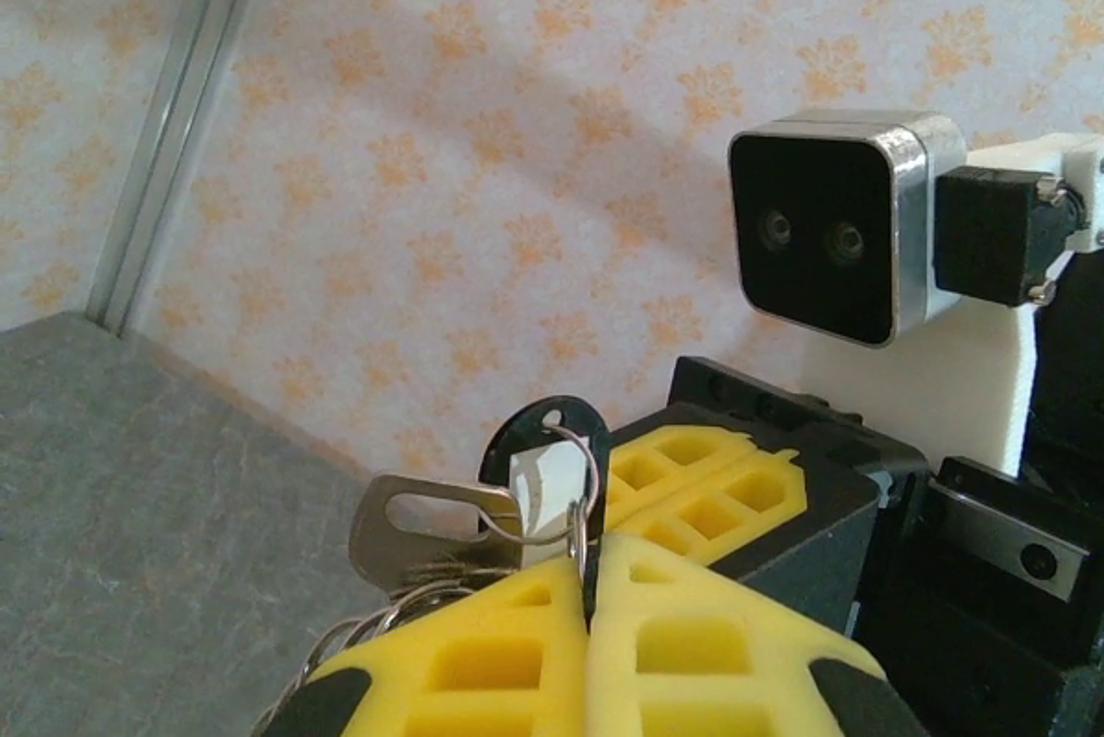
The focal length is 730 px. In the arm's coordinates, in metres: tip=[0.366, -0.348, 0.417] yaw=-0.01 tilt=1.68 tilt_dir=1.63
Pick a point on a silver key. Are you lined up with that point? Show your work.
Silver key: pixel (384, 545)
Going straight down, the gripper lands: below the image
Gap right in the image ~ -0.024 m
Gap up in the image ~ 0.019 m
Image right, in the arm's axes = (cos(yaw), sin(yaw)) = (cos(-0.01), sin(-0.01)) = (1.000, -0.010)
Image up, in the arm's axes = (-sin(yaw), cos(yaw)) = (0.010, 1.000)
Move = gap right * image right + gap up * image up = -0.024 * (1.000, -0.010) + 0.019 * (0.010, 1.000) = (-0.024, 0.019) m
New position = tip + move = (0.366, -0.348) + (-0.024, 0.019) = (0.342, -0.329) m
Distance to move = sqrt((-0.024)**2 + 0.019**2) = 0.031 m
Lined up (within 0.02 m)? 0.031 >= 0.02, so no
